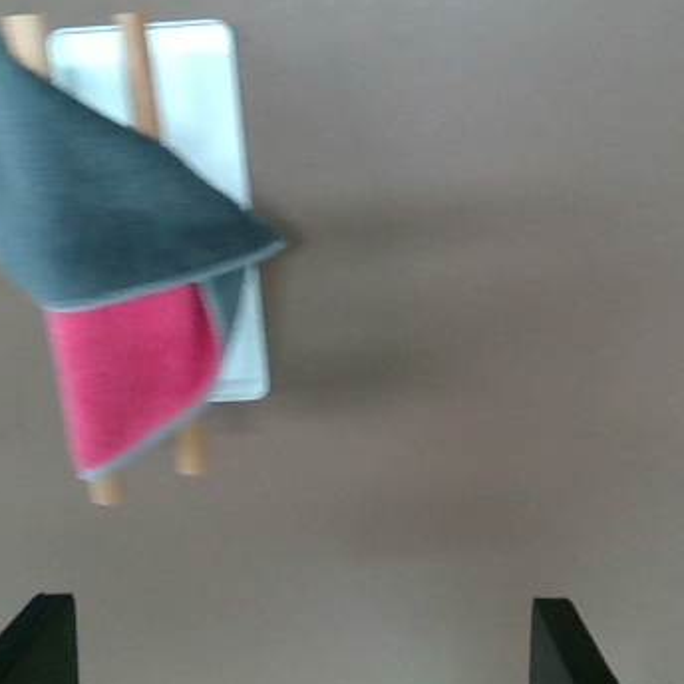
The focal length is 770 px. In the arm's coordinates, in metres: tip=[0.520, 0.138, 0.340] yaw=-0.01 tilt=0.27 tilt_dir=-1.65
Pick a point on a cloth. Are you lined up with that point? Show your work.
Cloth: at (132, 253)
Where the gripper would land: (348, 227)
Gap right in the image ≈ -0.100 m
Gap up in the image ≈ 0.019 m, ignoring height (the point only appears below the landing spot because of the viewpoint)
Image right, in the arm's axes = (cos(yaw), sin(yaw)) = (cos(-0.01), sin(-0.01)) = (1.000, -0.010)
Image up, in the arm's axes = (-sin(yaw), cos(yaw)) = (0.010, 1.000)
Move = gap right × image right + gap up × image up = -0.100 × (1.000, -0.010) + 0.019 × (0.010, 1.000) = (-0.100, 0.020) m
Target = tip + move = (0.520, 0.138) + (-0.100, 0.020) = (0.420, 0.158) m
Distance to move = √((-0.100)² + 0.020²) = 0.102 m
Lined up (within 0.02 m)? 0.102 ≥ 0.02, so no
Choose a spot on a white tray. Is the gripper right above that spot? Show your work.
White tray: at (193, 52)
Where the gripper would land: (348, 227)
Gap right in the image ≈ -0.088 m
Gap up in the image ≈ 0.107 m
Image right, in the arm's axes = (cos(yaw), sin(yaw)) = (cos(-0.01), sin(-0.01)) = (1.000, -0.010)
Image up, in the arm's axes = (-sin(yaw), cos(yaw)) = (0.010, 1.000)
Move = gap right × image right + gap up × image up = -0.088 × (1.000, -0.010) + 0.107 × (0.010, 1.000) = (-0.087, 0.108) m
Target = tip + move = (0.520, 0.138) + (-0.087, 0.108) = (0.433, 0.246) m
Distance to move = √((-0.087)² + 0.108²) = 0.139 m
Lined up (within 0.02 m)? 0.139 ≥ 0.02, so no
